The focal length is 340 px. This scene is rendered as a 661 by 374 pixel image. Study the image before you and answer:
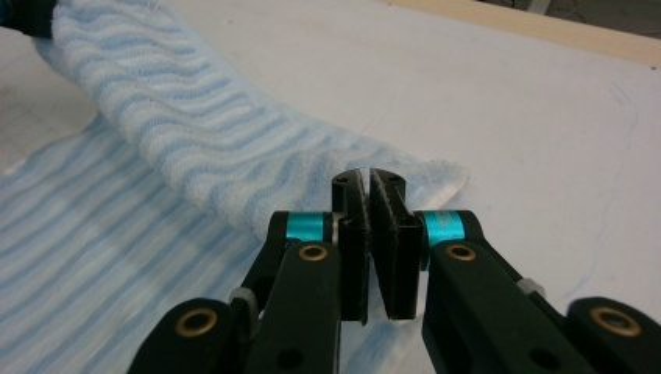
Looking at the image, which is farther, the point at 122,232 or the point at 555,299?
the point at 122,232

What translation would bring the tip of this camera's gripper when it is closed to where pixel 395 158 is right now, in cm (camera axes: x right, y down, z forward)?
(2.9, -2.3, 8.4)

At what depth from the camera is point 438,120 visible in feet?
0.70

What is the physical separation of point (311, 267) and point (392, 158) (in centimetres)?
14.1

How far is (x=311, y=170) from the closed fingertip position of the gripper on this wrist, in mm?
84

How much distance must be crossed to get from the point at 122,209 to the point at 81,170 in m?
0.05

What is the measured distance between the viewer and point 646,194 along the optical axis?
0.554ft

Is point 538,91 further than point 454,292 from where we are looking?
Yes

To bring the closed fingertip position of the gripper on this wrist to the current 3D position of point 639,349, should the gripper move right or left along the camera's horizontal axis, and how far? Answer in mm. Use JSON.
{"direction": "right", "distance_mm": 35}

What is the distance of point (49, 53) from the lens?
0.619 ft

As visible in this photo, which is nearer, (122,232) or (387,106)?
(122,232)

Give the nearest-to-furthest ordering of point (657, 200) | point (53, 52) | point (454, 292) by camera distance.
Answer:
1. point (454, 292)
2. point (657, 200)
3. point (53, 52)

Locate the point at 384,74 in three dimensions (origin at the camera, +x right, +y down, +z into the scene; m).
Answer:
(0.039, -0.081, 0.244)

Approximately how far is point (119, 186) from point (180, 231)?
0.06 meters

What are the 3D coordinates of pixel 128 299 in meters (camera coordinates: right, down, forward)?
(-0.097, 0.055, 0.163)

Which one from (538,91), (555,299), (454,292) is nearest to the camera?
(454,292)

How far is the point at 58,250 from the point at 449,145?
0.23 m

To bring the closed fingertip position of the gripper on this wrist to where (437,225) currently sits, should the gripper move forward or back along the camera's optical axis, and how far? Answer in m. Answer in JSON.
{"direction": "back", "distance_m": 0.030}

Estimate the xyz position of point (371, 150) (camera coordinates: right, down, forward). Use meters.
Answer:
(0.025, -0.021, 0.201)

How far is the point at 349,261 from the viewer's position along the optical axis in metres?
0.08

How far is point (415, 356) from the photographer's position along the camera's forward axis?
0.452 ft

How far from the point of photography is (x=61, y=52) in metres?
0.18

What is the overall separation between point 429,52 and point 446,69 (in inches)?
0.92

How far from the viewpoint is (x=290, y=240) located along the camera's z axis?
83mm

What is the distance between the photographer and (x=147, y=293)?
0.16 metres

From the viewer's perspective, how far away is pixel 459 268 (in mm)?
65

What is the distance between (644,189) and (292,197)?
0.18 meters
